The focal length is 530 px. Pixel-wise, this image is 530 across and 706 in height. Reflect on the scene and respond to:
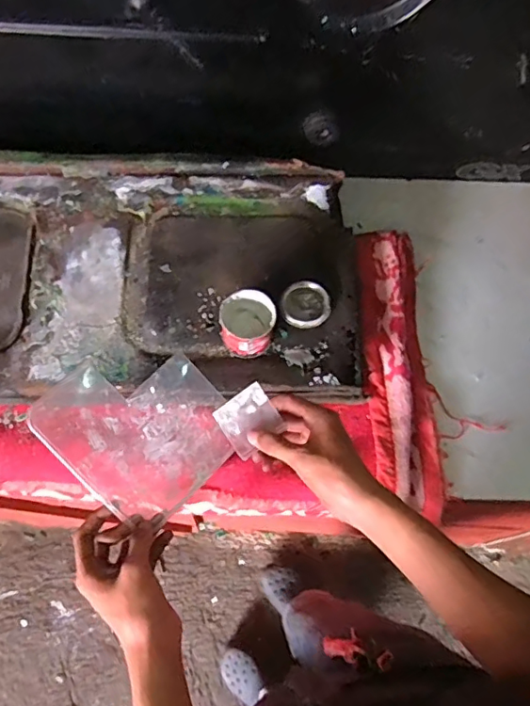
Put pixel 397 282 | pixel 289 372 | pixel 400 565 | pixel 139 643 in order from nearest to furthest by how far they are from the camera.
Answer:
pixel 139 643, pixel 400 565, pixel 289 372, pixel 397 282

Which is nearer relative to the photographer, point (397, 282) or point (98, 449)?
point (98, 449)

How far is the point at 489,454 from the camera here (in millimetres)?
786

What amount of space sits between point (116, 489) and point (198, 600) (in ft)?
3.028

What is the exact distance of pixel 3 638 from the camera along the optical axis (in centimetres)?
119.2

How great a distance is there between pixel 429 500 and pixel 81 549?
48.8 centimetres

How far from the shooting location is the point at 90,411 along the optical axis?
0.498 metres

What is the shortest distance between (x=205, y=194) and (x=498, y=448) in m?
0.577

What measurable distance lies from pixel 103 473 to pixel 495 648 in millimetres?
360

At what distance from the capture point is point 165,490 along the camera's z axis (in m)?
0.512

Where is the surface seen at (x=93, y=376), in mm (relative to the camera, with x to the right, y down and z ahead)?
(-165, 23, 505)

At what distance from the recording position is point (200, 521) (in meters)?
1.335

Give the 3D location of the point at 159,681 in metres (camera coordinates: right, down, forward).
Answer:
(-0.083, 0.260, 0.402)

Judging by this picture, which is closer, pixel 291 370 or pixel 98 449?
pixel 98 449

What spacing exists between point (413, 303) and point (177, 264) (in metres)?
0.378

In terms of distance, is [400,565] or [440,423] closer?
[400,565]

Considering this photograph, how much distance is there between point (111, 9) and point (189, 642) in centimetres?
125.4

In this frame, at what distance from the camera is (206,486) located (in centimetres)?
71.2

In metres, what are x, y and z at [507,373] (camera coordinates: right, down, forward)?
(0.370, 0.033, 0.841)

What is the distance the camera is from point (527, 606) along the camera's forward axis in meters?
0.420

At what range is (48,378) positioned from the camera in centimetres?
70.6

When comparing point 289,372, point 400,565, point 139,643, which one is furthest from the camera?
point 289,372

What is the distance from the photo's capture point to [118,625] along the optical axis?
0.423m
